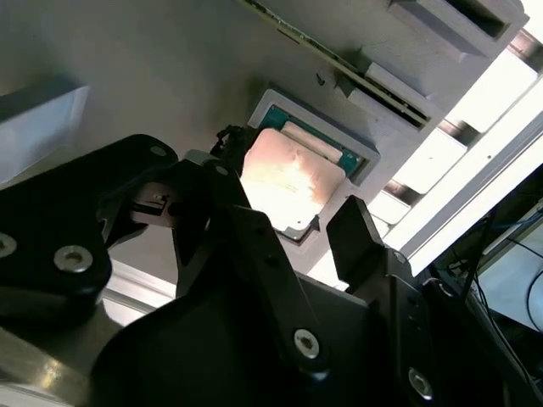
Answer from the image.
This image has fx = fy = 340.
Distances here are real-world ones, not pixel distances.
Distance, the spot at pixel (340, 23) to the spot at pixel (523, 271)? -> From the spot at pixel (340, 23) to the spot at pixel (523, 271) it is 1329 mm.
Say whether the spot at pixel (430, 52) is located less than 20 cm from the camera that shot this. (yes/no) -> Yes
